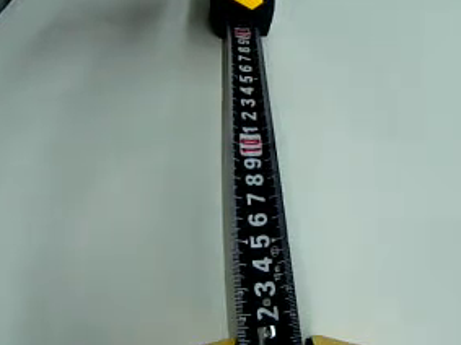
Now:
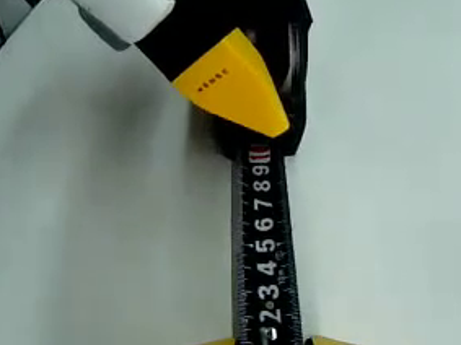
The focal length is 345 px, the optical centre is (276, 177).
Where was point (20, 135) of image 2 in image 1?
[47, 39]
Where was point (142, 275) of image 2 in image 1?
[151, 104]
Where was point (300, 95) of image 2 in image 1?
out of view
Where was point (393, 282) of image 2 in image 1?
[339, 108]
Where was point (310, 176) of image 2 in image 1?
[277, 49]
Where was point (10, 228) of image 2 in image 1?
[40, 93]
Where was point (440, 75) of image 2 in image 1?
[383, 2]
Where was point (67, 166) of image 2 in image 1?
[91, 51]
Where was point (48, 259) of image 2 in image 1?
[73, 105]
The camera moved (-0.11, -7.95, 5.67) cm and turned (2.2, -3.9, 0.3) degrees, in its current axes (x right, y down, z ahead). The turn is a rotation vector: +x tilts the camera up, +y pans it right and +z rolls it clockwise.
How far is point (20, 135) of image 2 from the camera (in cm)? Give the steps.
In image 1: (47, 39)
Lens distortion: too large to triangulate
Depth ≈ 19.3 cm
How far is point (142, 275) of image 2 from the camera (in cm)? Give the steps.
In image 1: (151, 104)
Lens distortion: too large to triangulate
Depth ≈ 14.2 cm
